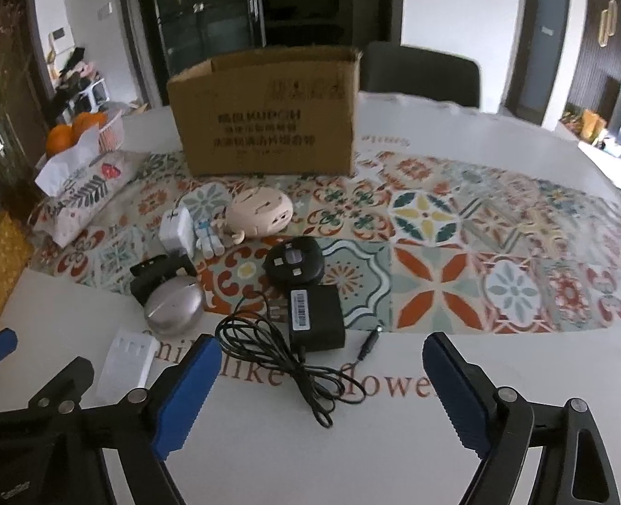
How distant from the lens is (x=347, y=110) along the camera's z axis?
0.944 feet

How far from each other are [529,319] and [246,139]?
15.02 inches

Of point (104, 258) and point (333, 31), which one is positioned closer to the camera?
point (104, 258)

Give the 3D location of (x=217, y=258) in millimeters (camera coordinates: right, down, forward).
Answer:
(-99, 6, 288)

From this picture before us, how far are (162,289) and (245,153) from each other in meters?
0.207

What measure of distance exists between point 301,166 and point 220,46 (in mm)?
1527

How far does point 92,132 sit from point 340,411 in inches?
19.99

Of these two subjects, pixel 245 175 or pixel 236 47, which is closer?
pixel 245 175

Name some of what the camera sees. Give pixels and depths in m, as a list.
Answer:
- black power adapter (317, 320): 0.202 m
- cardboard box (266, 118): 0.305 m

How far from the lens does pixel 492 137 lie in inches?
18.07

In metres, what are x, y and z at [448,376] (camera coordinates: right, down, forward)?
(0.048, 0.043, 0.083)

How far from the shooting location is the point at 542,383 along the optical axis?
6.73 inches

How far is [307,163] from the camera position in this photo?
352 mm

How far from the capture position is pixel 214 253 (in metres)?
0.282

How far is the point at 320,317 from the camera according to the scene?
0.204m

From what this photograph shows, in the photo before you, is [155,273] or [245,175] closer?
[155,273]

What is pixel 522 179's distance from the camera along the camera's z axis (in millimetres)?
363

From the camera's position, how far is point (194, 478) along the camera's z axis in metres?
0.150
